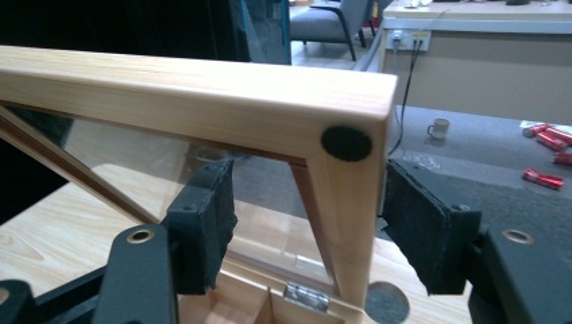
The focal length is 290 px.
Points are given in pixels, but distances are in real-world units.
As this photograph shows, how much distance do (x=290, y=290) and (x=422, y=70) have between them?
134.2 cm

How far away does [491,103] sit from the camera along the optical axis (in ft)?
4.229

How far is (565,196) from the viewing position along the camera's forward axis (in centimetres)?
134.5

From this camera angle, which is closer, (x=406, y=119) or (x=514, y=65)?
(x=514, y=65)

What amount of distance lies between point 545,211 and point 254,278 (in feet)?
5.107

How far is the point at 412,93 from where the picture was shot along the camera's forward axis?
1395mm

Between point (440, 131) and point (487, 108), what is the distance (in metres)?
0.472

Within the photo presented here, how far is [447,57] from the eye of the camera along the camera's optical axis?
4.102 ft

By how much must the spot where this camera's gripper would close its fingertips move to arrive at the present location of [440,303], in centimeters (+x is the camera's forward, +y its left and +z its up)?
(19.8, -15.7, -14.2)

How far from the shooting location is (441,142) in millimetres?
1753

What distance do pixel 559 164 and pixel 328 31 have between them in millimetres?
2155

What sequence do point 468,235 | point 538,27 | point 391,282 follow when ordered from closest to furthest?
1. point 468,235
2. point 391,282
3. point 538,27

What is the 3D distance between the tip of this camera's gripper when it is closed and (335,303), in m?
0.171

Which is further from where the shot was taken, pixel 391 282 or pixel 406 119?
pixel 406 119

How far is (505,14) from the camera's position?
109.3 centimetres

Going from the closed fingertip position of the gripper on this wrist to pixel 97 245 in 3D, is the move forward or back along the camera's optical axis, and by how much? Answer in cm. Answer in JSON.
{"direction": "forward", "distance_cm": 29.6}

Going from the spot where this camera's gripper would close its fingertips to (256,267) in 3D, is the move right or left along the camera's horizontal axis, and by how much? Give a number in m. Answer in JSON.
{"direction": "left", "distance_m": 0.034}

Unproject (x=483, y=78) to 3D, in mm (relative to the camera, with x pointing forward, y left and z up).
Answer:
(1245, -852, 359)

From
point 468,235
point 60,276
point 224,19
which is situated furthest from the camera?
point 224,19

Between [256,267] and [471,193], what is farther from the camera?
[471,193]

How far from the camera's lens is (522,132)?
1788 mm

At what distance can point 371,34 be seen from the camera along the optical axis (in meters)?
3.412

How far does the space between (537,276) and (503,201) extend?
1.613m

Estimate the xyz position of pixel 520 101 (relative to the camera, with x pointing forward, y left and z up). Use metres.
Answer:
(1.245, -1.009, 0.261)

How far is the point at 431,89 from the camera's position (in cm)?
135.3

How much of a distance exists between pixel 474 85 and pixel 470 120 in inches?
30.69

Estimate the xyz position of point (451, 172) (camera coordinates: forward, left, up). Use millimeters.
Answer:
(1532, -876, -49)
